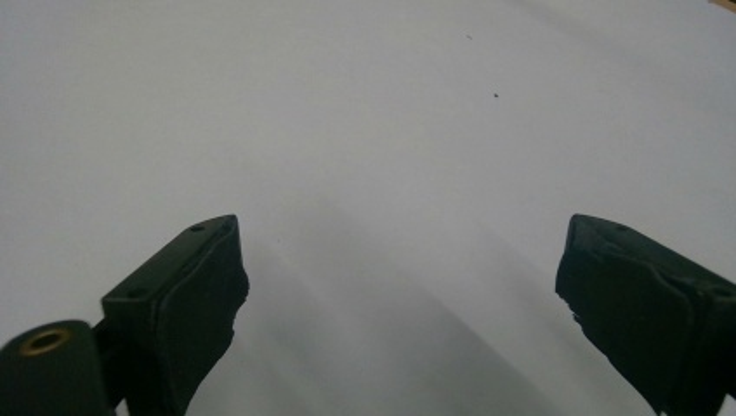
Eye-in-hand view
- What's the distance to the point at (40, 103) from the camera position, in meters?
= 0.144
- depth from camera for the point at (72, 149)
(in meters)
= 0.134
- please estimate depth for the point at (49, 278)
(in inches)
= 4.3
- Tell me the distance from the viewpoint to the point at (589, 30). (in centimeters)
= 24.9
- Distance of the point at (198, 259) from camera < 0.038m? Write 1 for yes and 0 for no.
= 0
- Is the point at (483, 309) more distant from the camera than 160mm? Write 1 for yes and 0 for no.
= 0
